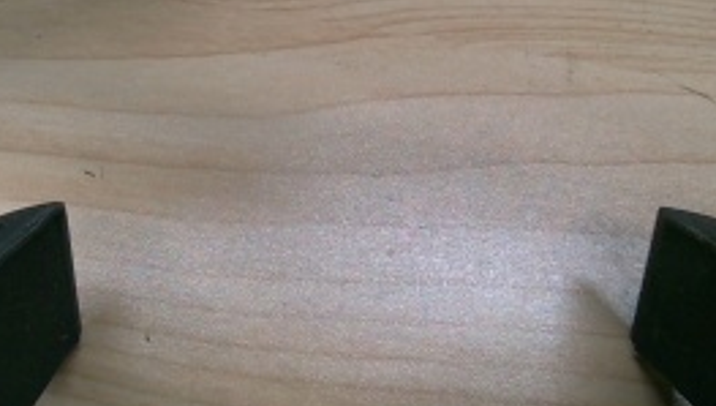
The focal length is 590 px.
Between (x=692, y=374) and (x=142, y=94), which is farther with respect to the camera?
(x=142, y=94)

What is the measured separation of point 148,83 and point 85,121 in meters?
0.019

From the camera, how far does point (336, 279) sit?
13.4 cm

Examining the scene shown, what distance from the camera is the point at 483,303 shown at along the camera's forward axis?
13.4cm

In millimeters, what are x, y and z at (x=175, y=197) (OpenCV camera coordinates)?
(-44, -1, 139)

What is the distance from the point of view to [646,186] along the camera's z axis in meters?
0.146

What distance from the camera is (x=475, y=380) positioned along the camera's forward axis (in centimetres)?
12.8

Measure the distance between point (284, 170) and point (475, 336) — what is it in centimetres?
5.7

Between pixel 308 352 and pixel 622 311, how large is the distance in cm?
6.8

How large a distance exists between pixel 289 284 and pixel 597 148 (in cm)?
8.1

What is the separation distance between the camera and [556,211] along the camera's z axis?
0.142 metres

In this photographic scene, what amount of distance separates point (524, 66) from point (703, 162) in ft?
0.156

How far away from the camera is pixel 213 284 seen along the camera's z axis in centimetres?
13.2

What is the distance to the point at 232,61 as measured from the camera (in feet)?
0.501

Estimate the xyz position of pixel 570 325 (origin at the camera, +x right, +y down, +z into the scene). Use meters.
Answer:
(0.045, 0.026, 0.133)

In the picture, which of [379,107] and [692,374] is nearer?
[692,374]

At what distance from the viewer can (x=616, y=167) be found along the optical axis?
0.147 m

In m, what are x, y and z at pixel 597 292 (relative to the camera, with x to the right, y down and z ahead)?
(0.052, 0.020, 0.136)

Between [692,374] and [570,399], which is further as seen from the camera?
[570,399]

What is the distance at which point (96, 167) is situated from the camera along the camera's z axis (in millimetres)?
140
